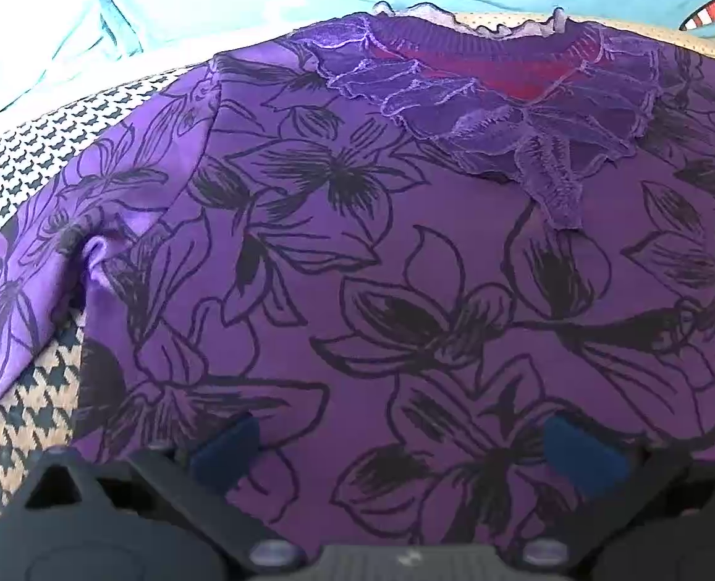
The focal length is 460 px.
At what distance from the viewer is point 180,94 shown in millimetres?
275

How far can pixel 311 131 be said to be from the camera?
0.815ft

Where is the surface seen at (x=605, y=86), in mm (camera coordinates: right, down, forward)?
(160, -138, 252)

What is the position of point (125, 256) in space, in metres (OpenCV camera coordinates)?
(-0.114, -0.017, 0.206)

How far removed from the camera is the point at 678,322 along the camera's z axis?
15.7 centimetres

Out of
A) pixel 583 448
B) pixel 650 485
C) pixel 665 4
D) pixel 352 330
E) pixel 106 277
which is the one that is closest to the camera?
pixel 650 485

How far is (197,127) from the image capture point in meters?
0.250

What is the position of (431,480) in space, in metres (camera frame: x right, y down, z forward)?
(0.023, 0.061, 0.138)

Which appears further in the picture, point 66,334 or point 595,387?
point 66,334

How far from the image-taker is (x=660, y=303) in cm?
16.3

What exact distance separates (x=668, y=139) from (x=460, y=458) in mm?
227

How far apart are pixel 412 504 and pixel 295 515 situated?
38 mm

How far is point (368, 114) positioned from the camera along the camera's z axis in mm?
252

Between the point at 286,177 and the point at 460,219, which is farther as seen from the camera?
the point at 286,177

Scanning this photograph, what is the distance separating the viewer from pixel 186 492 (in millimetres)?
71

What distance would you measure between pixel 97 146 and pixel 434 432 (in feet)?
0.893

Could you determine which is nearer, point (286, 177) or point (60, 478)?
point (60, 478)

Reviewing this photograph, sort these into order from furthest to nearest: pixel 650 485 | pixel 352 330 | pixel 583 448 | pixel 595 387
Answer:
pixel 352 330, pixel 595 387, pixel 583 448, pixel 650 485

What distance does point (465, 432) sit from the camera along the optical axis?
147mm

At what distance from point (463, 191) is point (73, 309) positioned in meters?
0.208

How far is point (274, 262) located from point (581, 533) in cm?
16.7

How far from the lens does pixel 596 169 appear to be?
21.0 centimetres

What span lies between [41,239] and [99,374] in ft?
0.362
